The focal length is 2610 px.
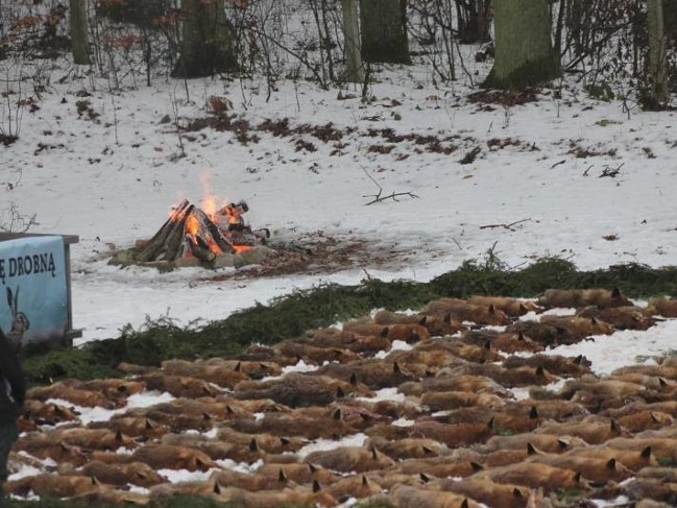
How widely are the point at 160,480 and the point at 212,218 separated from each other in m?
16.6

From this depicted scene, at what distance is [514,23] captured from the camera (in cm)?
4267

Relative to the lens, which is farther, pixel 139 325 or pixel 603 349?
pixel 139 325

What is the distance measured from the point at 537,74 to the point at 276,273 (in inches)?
657

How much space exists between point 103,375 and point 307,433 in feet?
13.2

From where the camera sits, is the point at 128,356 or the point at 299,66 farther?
the point at 299,66

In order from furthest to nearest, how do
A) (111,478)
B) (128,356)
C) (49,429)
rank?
(128,356) → (49,429) → (111,478)

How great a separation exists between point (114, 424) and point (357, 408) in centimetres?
149

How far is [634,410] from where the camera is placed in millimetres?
15154

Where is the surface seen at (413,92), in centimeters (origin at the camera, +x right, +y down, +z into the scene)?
(132, -284, 4577)

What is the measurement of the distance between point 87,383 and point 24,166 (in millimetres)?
24577

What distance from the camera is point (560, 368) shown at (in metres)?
17.7

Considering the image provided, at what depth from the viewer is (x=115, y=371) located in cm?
1911

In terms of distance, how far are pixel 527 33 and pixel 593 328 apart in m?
23.4

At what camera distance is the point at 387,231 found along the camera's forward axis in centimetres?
3145

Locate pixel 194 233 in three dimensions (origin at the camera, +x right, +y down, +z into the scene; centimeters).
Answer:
(-163, -24, 2944)

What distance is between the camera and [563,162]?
36.6 meters

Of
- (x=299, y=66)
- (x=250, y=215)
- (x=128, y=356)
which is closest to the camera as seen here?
(x=128, y=356)

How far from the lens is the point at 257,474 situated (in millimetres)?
13597

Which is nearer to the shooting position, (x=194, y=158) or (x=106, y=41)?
(x=194, y=158)

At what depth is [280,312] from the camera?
22065mm

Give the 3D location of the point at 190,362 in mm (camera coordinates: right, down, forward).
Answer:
(-1080, 791, 19004)

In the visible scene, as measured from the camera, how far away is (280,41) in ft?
179
